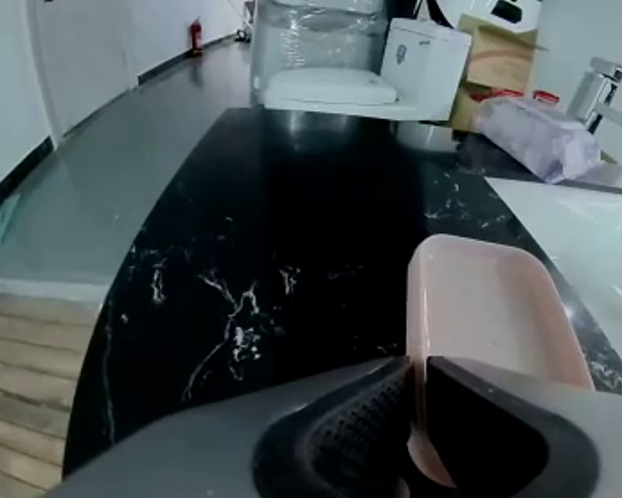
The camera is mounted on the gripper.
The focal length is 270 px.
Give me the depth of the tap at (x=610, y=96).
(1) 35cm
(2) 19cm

2

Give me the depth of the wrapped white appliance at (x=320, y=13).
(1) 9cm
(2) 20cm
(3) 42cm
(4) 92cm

4

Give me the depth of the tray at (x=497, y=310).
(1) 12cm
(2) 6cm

1

